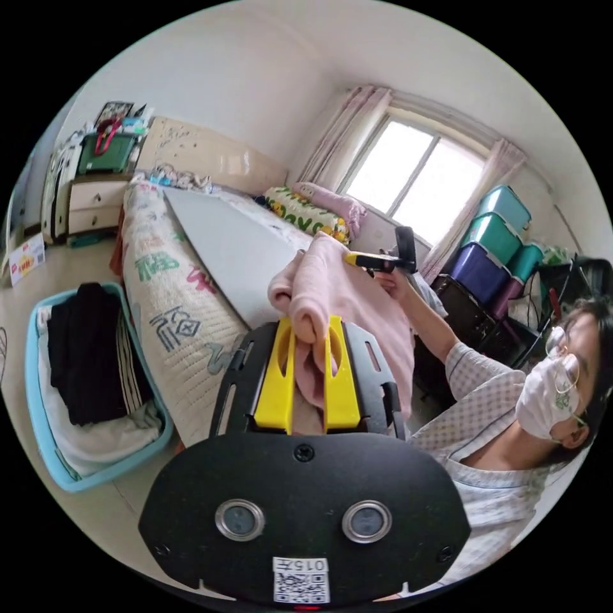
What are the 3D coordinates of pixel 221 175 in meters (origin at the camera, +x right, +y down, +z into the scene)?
(-1.126, -1.776, 1.749)

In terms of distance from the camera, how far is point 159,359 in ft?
0.684

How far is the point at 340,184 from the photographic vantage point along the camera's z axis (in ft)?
7.666

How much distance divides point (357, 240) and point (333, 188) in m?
0.876

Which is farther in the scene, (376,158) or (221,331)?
(376,158)

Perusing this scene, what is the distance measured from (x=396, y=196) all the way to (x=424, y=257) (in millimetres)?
990

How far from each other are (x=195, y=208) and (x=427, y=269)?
2.169 meters

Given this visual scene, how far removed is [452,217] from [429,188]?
51.7 cm

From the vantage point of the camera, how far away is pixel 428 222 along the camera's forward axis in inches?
74.23

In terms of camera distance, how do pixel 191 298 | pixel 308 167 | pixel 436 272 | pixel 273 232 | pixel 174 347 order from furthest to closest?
pixel 308 167 → pixel 436 272 → pixel 273 232 → pixel 191 298 → pixel 174 347

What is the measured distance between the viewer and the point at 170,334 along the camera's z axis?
23.5 centimetres

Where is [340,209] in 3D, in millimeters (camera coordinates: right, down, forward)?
(352, -1135, 1773)

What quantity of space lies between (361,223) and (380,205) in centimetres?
53.8

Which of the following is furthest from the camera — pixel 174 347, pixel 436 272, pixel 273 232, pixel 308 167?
pixel 308 167

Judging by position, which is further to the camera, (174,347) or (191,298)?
(191,298)

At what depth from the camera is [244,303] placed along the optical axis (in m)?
0.351

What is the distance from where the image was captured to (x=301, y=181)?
7.662 ft

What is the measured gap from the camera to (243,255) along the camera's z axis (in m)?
0.537

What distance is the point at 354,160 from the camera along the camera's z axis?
2.117 meters

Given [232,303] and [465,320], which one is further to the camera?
[465,320]

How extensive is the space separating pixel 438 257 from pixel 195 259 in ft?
7.120

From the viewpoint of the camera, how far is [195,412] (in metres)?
0.180

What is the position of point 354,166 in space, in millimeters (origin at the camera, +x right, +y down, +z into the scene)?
(710, -2258, 2169)
